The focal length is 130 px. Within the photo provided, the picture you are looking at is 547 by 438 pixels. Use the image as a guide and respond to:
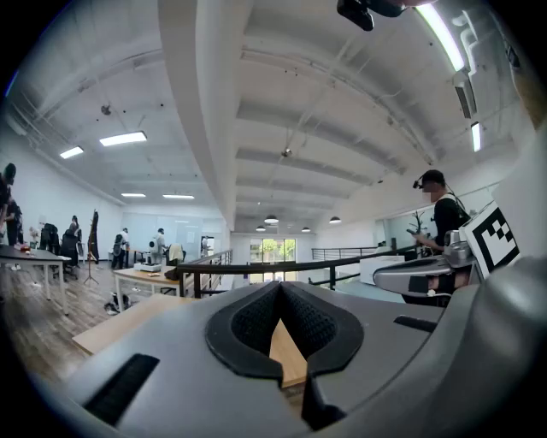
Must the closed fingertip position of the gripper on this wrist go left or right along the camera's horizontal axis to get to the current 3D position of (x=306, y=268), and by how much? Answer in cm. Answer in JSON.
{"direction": "right", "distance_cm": 29.1}

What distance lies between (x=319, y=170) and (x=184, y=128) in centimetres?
395.5

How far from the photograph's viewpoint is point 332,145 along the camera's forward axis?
3032mm

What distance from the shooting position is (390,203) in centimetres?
417.2

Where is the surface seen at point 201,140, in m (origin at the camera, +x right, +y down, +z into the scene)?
(-0.729, -0.742, 1.038)

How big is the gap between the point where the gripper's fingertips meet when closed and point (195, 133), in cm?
138.3

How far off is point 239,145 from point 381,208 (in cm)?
568.3

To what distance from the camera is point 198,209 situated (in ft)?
16.724

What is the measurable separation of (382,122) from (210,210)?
6.342 meters

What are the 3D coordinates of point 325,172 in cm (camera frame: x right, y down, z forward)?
(164.1, -152.8, 409.8)

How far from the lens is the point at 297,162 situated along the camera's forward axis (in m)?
3.833

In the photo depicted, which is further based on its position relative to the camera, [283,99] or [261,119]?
[261,119]

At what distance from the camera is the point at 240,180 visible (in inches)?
186.93

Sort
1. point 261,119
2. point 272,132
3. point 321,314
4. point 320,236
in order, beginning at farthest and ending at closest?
point 320,236
point 272,132
point 261,119
point 321,314

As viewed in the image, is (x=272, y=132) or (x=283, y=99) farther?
(x=272, y=132)

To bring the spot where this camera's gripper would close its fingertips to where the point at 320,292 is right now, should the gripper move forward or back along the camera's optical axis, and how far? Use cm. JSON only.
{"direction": "back", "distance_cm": 3.0}

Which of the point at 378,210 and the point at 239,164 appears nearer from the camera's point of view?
the point at 239,164

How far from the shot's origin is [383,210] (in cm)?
440.1

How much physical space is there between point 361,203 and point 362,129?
3686 millimetres

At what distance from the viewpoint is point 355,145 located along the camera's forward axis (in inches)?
108.16

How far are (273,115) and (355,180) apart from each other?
395.5 centimetres

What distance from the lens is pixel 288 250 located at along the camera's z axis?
20.662 ft

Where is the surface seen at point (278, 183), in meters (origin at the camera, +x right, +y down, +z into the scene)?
(0.059, -1.360, 5.070)

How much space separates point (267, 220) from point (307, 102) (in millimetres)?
3715

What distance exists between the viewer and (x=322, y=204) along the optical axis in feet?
21.013

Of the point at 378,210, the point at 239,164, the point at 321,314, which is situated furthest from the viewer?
the point at 378,210

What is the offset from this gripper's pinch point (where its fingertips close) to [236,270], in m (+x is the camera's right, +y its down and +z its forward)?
(-0.358, 0.410, 0.935)
